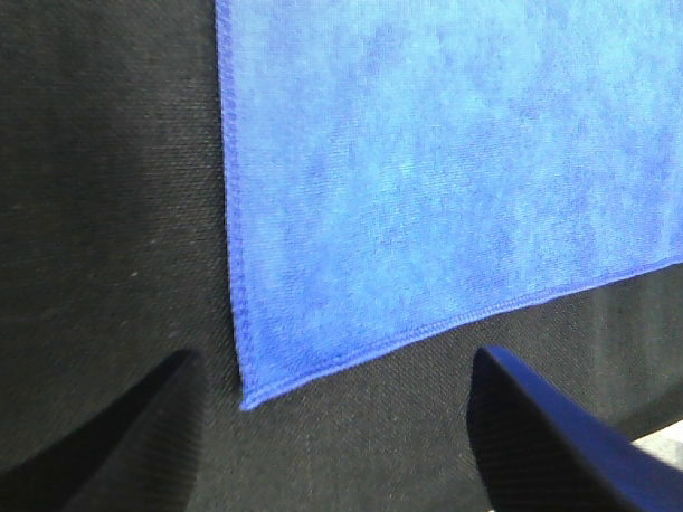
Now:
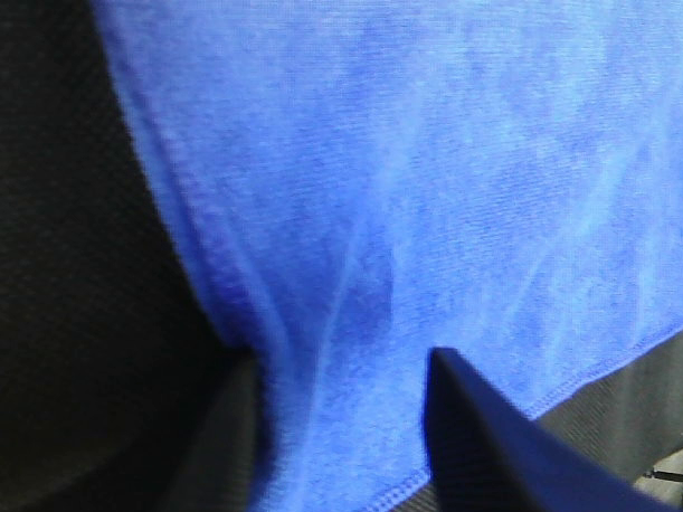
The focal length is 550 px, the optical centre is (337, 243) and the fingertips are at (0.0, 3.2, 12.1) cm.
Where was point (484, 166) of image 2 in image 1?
[458, 121]
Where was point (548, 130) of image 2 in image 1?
[501, 102]
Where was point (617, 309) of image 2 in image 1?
[578, 243]
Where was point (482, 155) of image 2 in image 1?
[456, 114]
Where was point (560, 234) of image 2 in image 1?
[518, 172]
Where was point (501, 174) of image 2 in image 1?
[470, 127]
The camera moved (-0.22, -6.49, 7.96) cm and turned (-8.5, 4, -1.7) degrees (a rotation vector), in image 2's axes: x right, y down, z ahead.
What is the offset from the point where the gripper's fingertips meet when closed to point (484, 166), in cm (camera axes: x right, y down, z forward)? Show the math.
Match in image 1: (458, 121)
Lens distortion: small
With the camera's turn undone = (458, 121) rotated by (8.5, -4, 1.7) degrees = (428, 37)
Parallax in y = 37 - 166 = -129 px
Pixels from centre = 37 - 243 = -206 px
Depth = (focal length · move down - pixels from centre · move ahead) / parallax = (550 · (-6.49) - (-206) · 7.96) / (-129) = (-3569.5 - (-1639.76)) / (-129) = -1929.74 / (-129) = 15.0 cm
Right of the camera = (x - centre x) · depth / focal length = (484 - 337) · 15.0 / 550 = 4.0 cm
Down from the camera = (y - centre y) · depth / focal length = (166 - 243) · 15.0 / 550 = -2.1 cm
From the fingertips = (right, down, depth) - fingertips = (4.0, -2.1, 15.0) - (0.0, 3.2, 12.1) = (4.0, -5.3, 2.9) cm
Between the fingers? no
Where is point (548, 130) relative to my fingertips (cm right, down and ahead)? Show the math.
Match in image 1: (501, 102)
Lens distortion: small
With the camera's turn undone = (501, 102) rotated by (8.5, -4, 1.7) degrees = (472, 19)
Parallax in y = 19 - 130 = -111 px
Pixels from centre = 19 - 243 = -224 px
Depth = (focal length · move down - pixels from centre · move ahead) / parallax = (550 · (-6.49) - (-224) · 7.96) / (-111) = (-3569.5 - (-1783.04)) / (-111) = -1786.46 / (-111) = 16.1 cm
Right of the camera = (x - centre x) · depth / focal length = (548 - 337) · 16.1 / 550 = 6.2 cm
Down from the camera = (y - centre y) · depth / focal length = (130 - 243) · 16.1 / 550 = -3.3 cm
From the fingertips = (right, down, depth) - fingertips = (6.2, -3.3, 16.1) - (0.0, 3.2, 12.1) = (6.2, -6.5, 4.0) cm
Between the fingers? no
